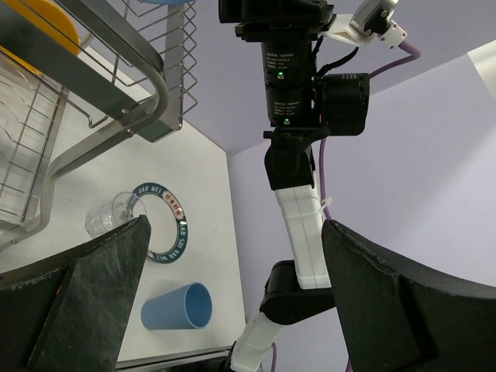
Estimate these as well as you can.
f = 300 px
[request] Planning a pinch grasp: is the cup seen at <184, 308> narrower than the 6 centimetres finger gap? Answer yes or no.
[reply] No.
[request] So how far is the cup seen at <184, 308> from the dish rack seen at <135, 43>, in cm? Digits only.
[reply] 48.3
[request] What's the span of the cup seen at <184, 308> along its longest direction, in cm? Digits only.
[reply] 14.3
